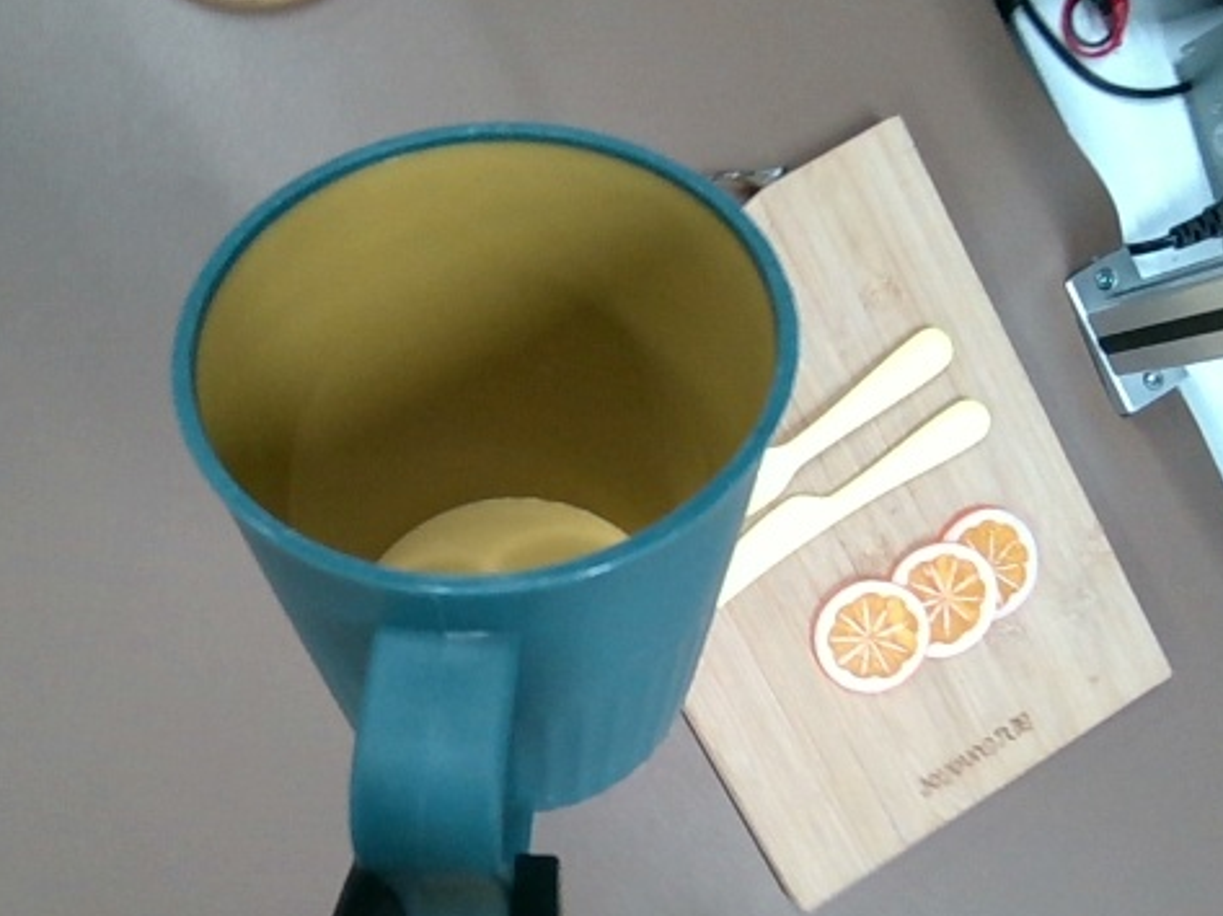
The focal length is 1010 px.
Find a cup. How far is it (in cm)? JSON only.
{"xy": [489, 355], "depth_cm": 16.8}
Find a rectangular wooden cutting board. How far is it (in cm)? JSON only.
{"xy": [839, 774], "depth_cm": 51.2}
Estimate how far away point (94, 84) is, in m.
0.456
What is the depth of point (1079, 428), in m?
0.532
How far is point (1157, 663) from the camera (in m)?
0.539
